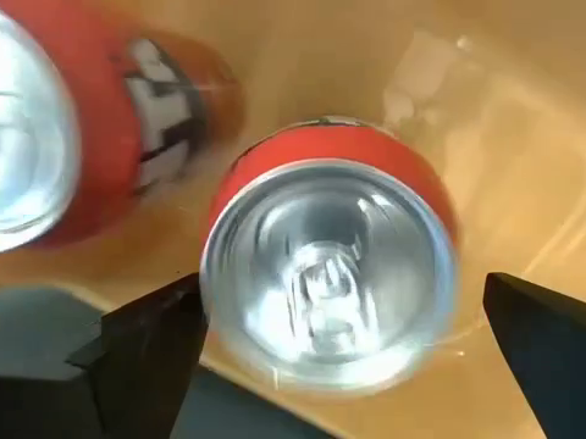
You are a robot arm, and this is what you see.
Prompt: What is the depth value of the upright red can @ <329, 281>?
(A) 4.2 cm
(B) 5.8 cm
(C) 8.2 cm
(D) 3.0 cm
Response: C

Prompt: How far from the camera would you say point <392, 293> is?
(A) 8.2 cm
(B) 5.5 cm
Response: A

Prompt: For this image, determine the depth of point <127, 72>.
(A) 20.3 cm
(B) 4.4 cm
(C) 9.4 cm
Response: C

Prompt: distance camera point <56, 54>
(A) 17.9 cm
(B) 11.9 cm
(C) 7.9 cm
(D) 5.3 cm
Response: C

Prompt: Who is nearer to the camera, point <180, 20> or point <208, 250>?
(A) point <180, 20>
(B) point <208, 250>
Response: B

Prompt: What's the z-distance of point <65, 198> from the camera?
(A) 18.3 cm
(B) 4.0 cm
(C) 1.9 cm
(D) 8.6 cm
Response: D

